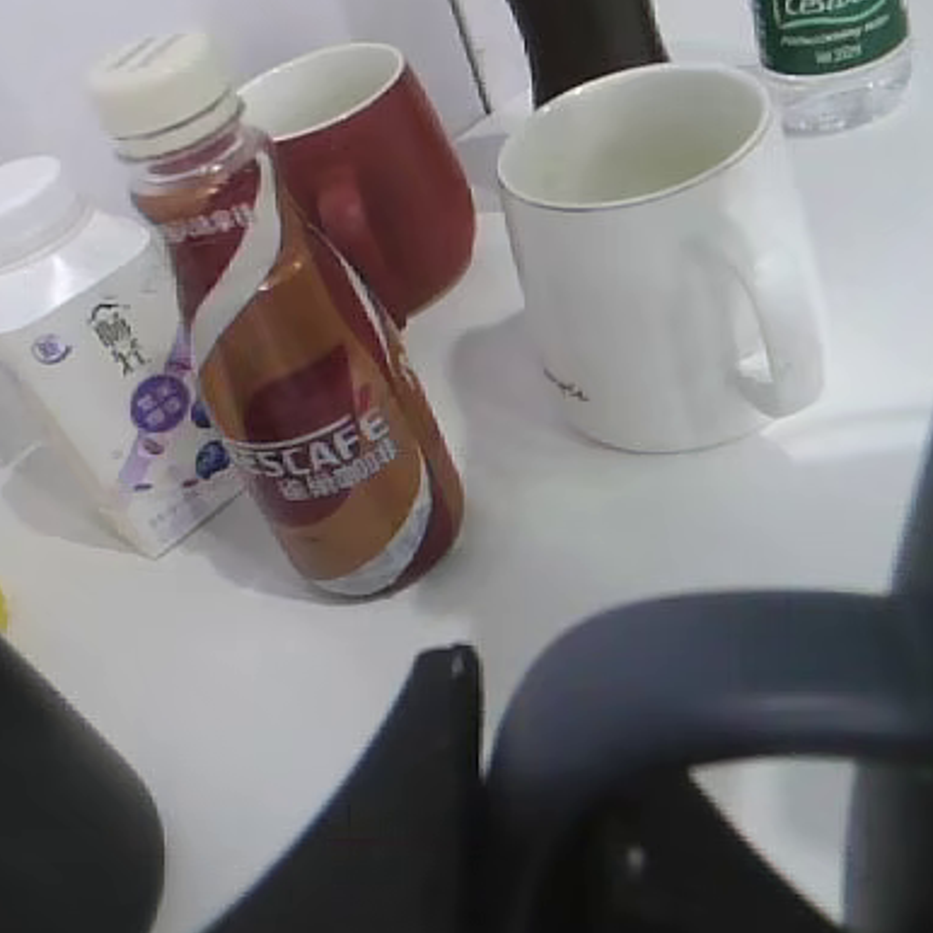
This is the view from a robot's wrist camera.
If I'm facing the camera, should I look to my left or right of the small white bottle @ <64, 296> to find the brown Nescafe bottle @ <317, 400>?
left
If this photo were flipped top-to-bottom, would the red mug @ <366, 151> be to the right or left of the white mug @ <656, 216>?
left
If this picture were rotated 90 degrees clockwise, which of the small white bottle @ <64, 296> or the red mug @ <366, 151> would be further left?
the small white bottle
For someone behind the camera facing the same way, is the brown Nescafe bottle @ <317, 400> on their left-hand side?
yes
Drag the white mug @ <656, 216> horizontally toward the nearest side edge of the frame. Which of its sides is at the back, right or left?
left
